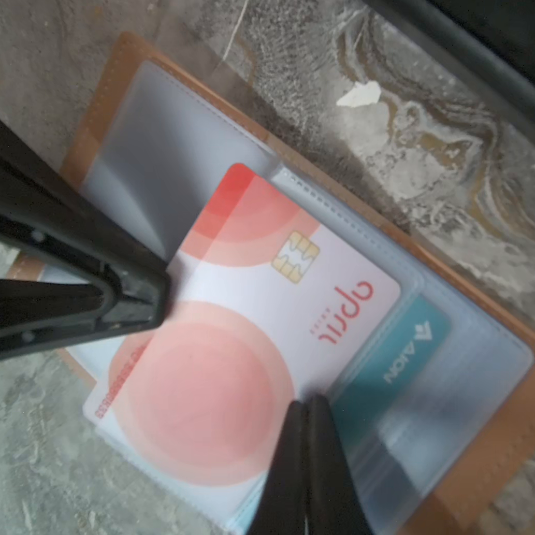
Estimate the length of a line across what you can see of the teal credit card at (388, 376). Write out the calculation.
True size ~ 1.2 cm
Edges: (366, 357), (404, 390)
Size in the image = sqrt((404 - 366)**2 + (390 - 357)**2) = 50 px
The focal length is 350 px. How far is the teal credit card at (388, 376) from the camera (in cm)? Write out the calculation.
Depth = focal length * true size / size in the image = 350 * 1.2 / 50 = 8.4 cm
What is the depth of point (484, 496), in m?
0.089
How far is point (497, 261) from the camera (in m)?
0.090
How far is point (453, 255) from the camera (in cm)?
9.4
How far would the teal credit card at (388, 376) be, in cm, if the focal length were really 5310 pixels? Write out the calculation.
Depth = focal length * true size / size in the image = 5310 * 1.2 / 50 = 127.4 cm
